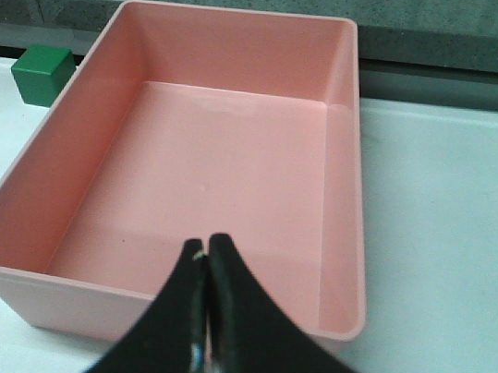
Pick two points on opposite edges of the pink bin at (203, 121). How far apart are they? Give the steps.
Physical size ≈ 24.1 cm
Edges: (13, 165), (360, 181)
Size in pixels = sqrt((360 - 13)^2 + (181 - 165)^2) = 347 px
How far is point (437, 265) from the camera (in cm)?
37.7
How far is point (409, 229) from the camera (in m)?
0.402
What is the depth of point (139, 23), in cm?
49.1
